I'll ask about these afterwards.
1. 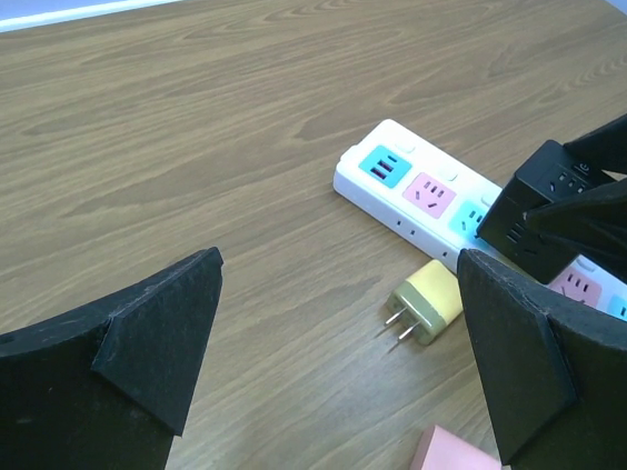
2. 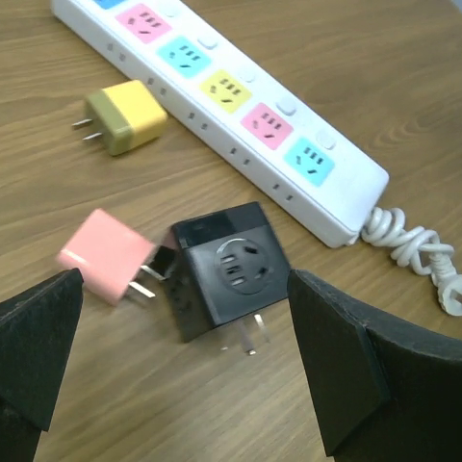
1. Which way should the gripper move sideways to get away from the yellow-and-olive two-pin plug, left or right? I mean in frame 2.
right
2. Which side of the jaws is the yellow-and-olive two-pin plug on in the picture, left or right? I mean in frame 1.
right
